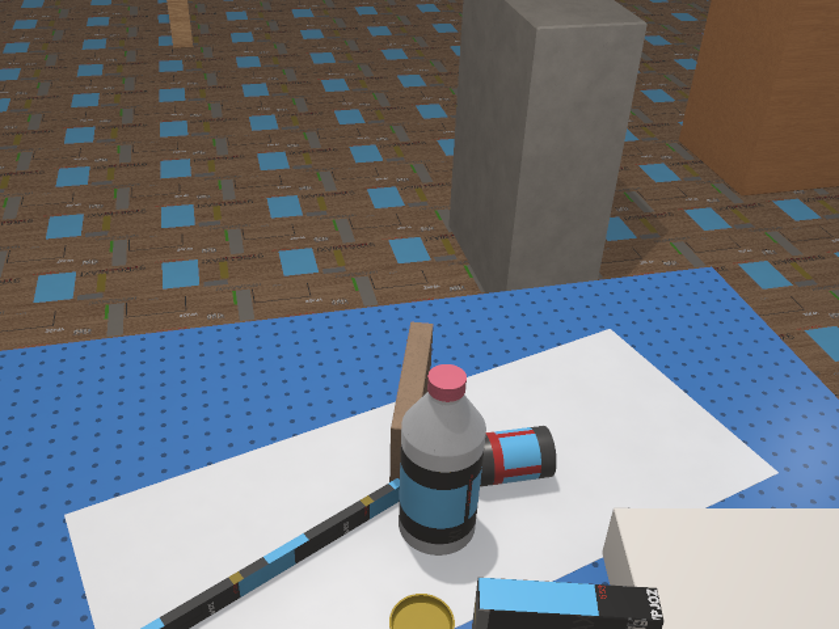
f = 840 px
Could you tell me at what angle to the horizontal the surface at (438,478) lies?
90°
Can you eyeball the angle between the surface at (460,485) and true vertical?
0°
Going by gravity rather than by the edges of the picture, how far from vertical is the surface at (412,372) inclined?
90°
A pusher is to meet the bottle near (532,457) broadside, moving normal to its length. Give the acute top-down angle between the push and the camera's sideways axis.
77°
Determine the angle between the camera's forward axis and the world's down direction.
54°
